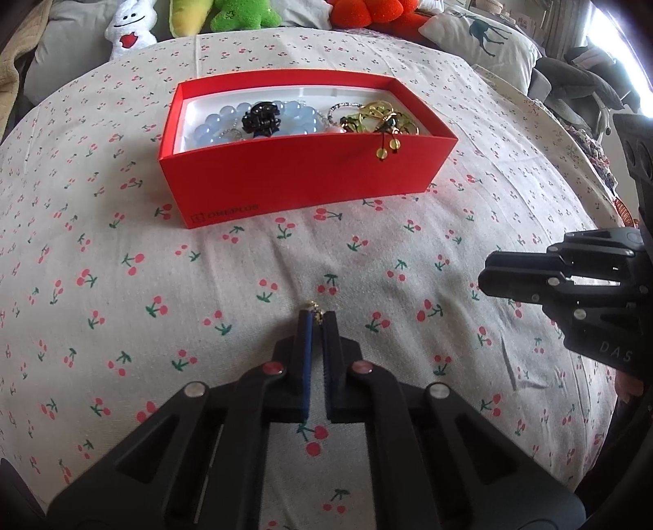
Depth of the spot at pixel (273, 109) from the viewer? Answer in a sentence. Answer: The range from the camera to the spot at pixel (273, 109) is 123 mm.
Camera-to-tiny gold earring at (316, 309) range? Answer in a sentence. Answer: The range from the camera to the tiny gold earring at (316, 309) is 121 mm.
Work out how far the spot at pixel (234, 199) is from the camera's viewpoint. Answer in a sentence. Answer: The z-distance from the camera to the spot at pixel (234, 199) is 130 mm.
